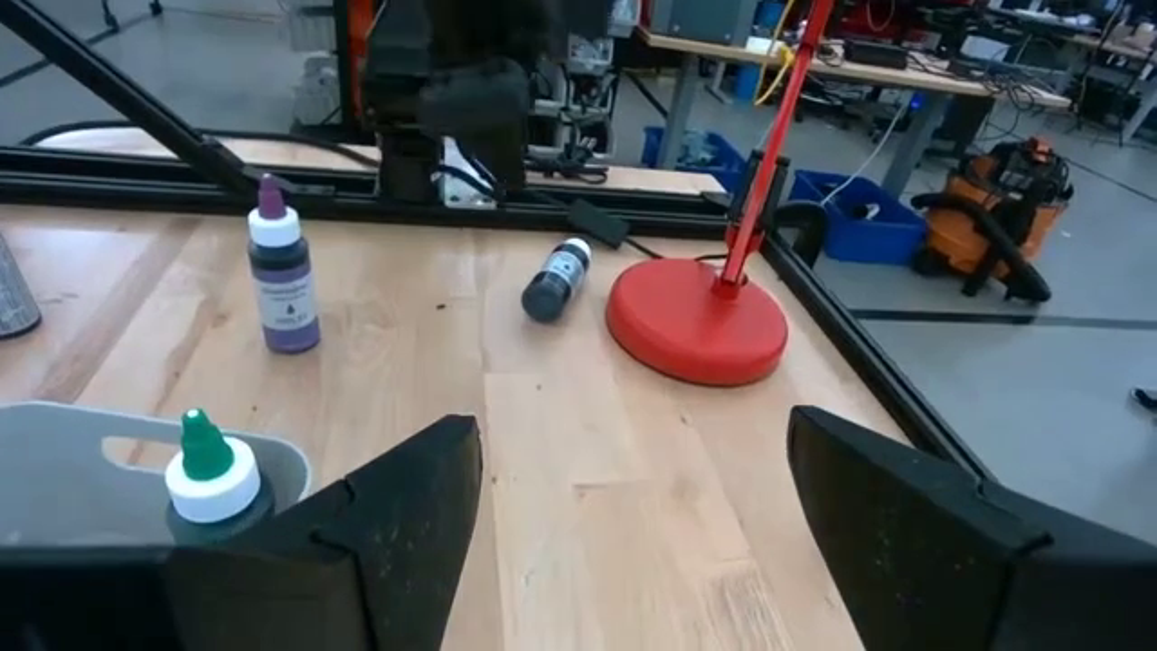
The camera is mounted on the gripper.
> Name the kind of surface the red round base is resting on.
A light wooden tabletop
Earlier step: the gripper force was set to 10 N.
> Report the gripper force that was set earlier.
10 N
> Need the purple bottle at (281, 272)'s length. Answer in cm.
11.5
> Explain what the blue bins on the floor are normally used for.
They are normally used for storing or carrying items.
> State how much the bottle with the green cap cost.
The photo can't show what the green-capped bottle cost.
